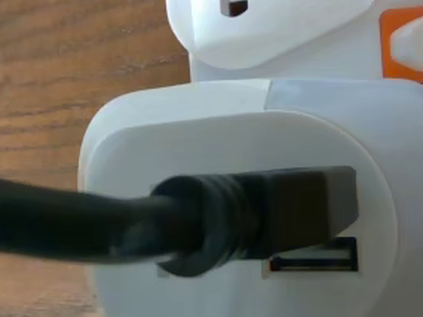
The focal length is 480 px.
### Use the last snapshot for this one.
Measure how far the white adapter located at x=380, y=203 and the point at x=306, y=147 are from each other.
13 mm.

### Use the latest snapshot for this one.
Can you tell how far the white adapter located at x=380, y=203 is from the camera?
68 mm.

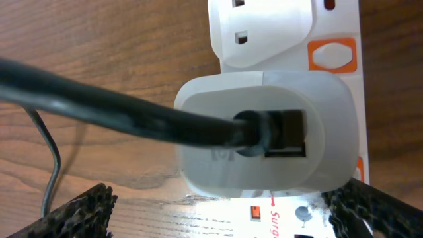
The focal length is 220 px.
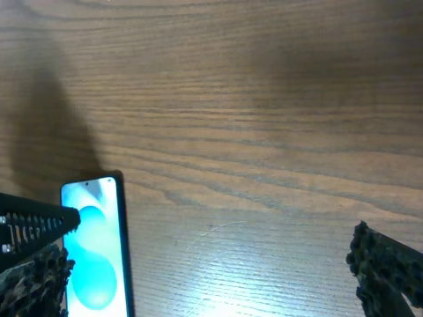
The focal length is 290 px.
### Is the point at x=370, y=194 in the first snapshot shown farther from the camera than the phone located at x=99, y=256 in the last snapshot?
No.

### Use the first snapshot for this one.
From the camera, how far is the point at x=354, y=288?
71 mm.

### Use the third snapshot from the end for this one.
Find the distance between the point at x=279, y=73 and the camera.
104 mm.

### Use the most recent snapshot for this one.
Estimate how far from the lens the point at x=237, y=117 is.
265 mm.

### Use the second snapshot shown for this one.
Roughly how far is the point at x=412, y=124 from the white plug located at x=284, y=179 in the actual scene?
85 mm.

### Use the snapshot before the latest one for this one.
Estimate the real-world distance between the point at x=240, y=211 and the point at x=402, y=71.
109 mm.

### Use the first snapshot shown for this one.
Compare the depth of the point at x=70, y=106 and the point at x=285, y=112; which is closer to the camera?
The point at x=285, y=112.

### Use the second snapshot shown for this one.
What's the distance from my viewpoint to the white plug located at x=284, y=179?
72 mm.

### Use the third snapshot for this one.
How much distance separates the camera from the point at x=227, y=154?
264 mm.

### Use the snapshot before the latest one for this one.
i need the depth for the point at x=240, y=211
114 mm.

